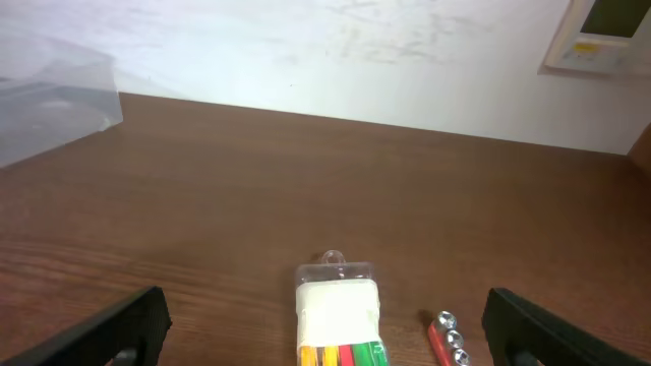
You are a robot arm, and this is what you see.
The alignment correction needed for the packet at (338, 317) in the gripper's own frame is 1.1 centimetres to the right and 12.2 centimetres down.
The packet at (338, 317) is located 16.3 centimetres from the end effector's fingertips.
